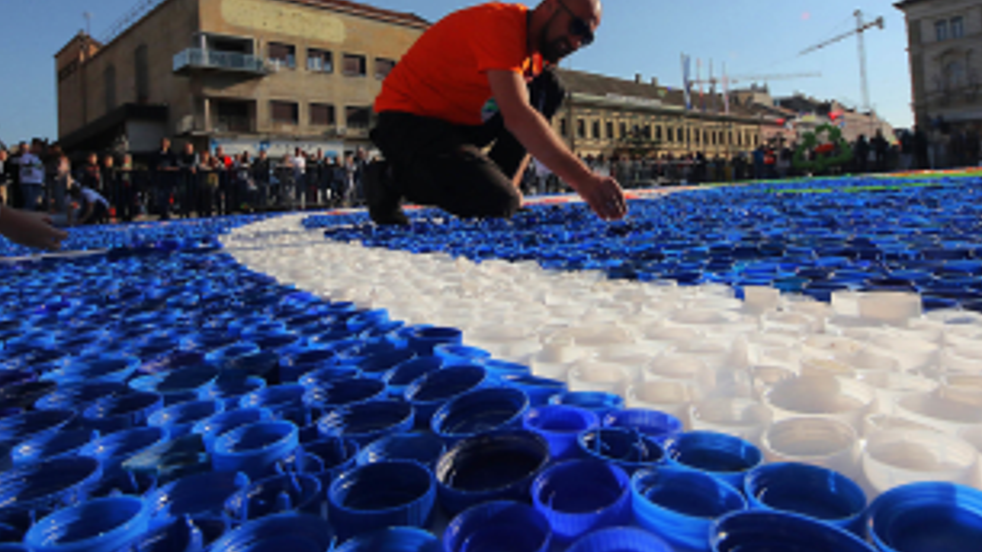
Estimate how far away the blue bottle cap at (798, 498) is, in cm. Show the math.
Edges: (745, 477), (867, 507)
Real size ≈ 4.0 cm
Apparent size = √((867 - 745)² + (507 - 477)²) = 126 px
Focal length ≈ 590 px
Depth = focal length · real size / apparent size = 590 · 4.0 / 126 = 18.7 cm
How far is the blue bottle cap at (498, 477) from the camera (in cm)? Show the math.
Edges: (437, 482), (549, 454)
Real size ≈ 4.3 cm
Apparent size = √((549 - 437)² + (482 - 454)²) = 115 px
Depth = focal length · real size / apparent size = 590 · 4.3 / 115 = 22.1 cm
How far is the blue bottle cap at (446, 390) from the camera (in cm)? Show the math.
Edges: (415, 425), (488, 371)
Real size ≈ 4.6 cm
Apparent size = √((488 - 415)² + (425 - 371)²) = 91 px
Depth = focal length · real size / apparent size = 590 · 4.6 / 91 = 29.8 cm
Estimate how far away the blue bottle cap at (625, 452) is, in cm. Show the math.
Edges: (581, 434), (662, 460)
Real size ≈ 3.2 cm
Apparent size = √((662 - 581)² + (460 - 434)²) = 85 px
Depth = focal length · real size / apparent size = 590 · 3.2 / 85 = 22.2 cm
